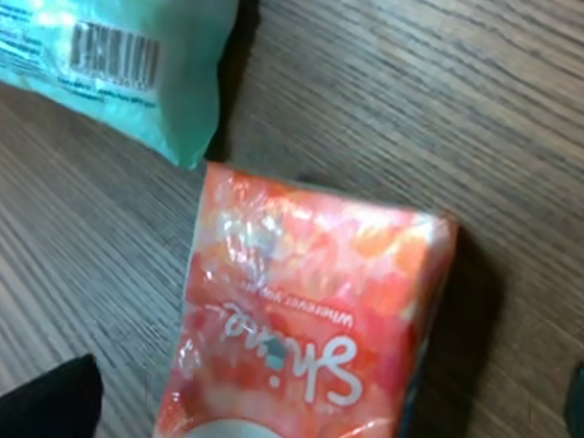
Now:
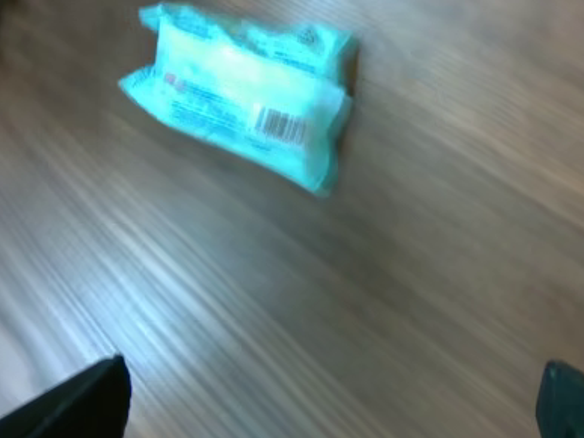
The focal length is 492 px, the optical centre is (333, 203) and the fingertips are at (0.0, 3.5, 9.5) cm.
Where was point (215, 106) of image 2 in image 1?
[4, 26]
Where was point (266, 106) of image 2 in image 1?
[83, 19]
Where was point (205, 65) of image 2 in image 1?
out of view
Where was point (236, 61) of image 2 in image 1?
out of view
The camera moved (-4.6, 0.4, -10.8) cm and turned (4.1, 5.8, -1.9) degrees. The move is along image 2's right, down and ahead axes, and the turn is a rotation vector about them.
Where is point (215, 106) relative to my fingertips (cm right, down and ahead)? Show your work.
In image 1: (4, 26)
Lens distortion: small
Without the rotation = (4, 26) rotated by (-4.1, -5.8, 1.9) degrees = (-58, 41)
Shift in x = -58 - 215 = -273 px
Pixels from centre = -58 - 333 = -391 px
Depth = (focal length × move right - pixels from centre × move ahead) / shift = (492 × (-4.6) - (-391) × (-10.8)) / (-273) = (-2263.2 - 4222.8) / (-273) = -6486 / (-273) = 23.8 cm
Right of the camera = (x - centre x) × depth / focal length = (215 - 333) × 23.8 / 492 = -5.7 cm
Down from the camera = (y - centre y) × depth / focal length = (106 - 203) × 23.8 / 492 = -4.7 cm
From the fingertips = (right, down, depth) - fingertips = (-5.7, -4.7, 23.8) - (0.0, 3.5, 9.5) = (-5.7, -8.2, 14.3) cm
Between the fingers? no
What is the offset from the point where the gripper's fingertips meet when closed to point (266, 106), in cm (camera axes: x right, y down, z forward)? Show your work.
In image 1: (83, 19)
Lens distortion: small
Without the rotation = (83, 19) rotated by (-4.1, -5.8, 1.9) degrees = (30, 40)
Shift in x = 30 - 266 = -236 px
Pixels from centre = 30 - 333 = -303 px
Depth = (focal length × move right - pixels from centre × move ahead) / shift = (492 × (-4.6) - (-303) × (-10.8)) / (-236) = (-2263.2 - 3272.4) / (-236) = -5535.6 / (-236) = 23.5 cm
Right of the camera = (x - centre x) × depth / focal length = (266 - 333) × 23.5 / 492 = -3.2 cm
Down from the camera = (y - centre y) × depth / focal length = (106 - 203) × 23.5 / 492 = -4.6 cm
From the fingertips = (right, down, depth) - fingertips = (-3.2, -4.6, 23.5) - (0.0, 3.5, 9.5) = (-3.2, -8.1, 14.0) cm
Between the fingers? no
